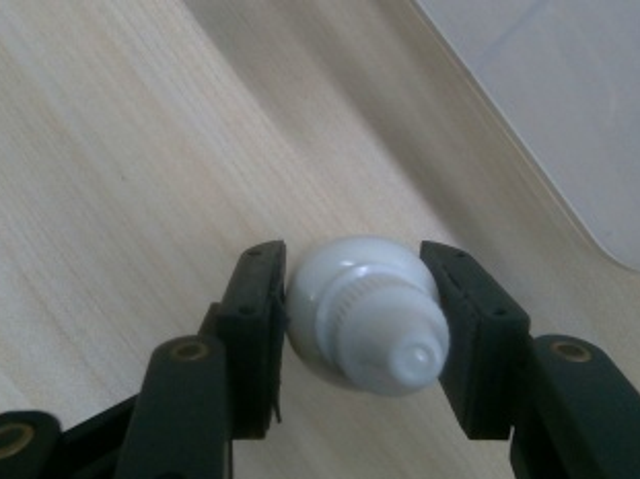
How much jaw opening does the small white plastic bottle require (inches)? Digits only.
1.2
What's the depth of the small white plastic bottle in this frame (inches)? Digits only.
2.9
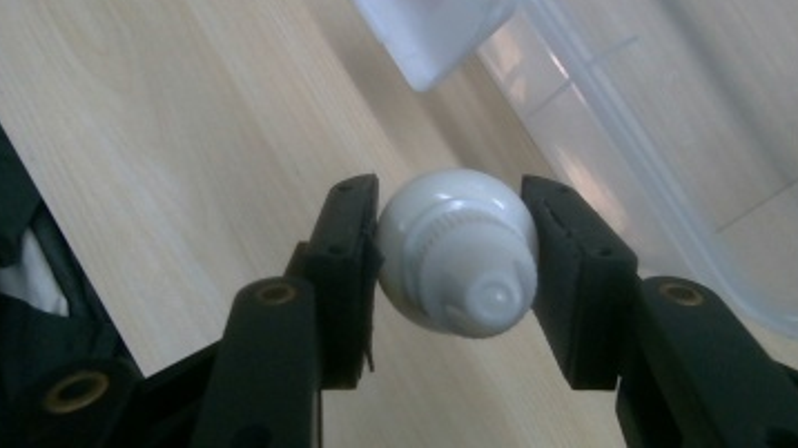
What's the depth of the small white plastic bottle in this frame (inches)? Digits only.
3.0
